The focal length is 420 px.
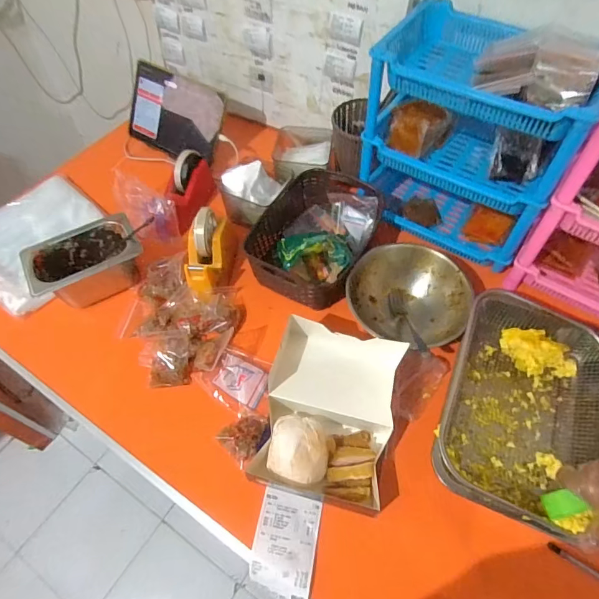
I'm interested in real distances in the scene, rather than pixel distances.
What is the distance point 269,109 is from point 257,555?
89.6 cm

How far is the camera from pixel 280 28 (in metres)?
0.853

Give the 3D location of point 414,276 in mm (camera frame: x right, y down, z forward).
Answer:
(202, -40, 742)

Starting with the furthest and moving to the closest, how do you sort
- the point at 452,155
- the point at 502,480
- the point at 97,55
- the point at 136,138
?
the point at 97,55 > the point at 136,138 > the point at 452,155 > the point at 502,480

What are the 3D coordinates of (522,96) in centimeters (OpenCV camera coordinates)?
(29.1, -26.5, 55.1)

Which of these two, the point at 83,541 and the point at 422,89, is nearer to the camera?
the point at 422,89

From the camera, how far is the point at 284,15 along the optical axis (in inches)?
32.77

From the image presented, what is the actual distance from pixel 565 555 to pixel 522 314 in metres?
0.325

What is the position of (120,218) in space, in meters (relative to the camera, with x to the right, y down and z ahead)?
(-0.322, -0.145, 0.758)

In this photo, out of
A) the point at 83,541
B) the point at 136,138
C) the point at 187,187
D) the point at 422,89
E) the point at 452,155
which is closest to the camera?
the point at 422,89

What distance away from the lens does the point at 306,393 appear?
60.3 centimetres

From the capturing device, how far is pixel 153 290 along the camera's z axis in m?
0.740

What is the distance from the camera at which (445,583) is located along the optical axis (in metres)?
0.512

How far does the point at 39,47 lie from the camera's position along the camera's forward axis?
5.045 ft

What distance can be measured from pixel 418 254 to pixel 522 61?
0.305m

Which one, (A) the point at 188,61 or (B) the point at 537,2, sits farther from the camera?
(A) the point at 188,61

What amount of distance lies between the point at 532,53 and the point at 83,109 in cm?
176.4

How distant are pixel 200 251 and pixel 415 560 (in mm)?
548

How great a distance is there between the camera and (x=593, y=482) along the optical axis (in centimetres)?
44.9

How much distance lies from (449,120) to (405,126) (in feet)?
0.250

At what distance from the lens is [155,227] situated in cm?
79.7

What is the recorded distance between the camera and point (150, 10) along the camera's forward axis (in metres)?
1.007
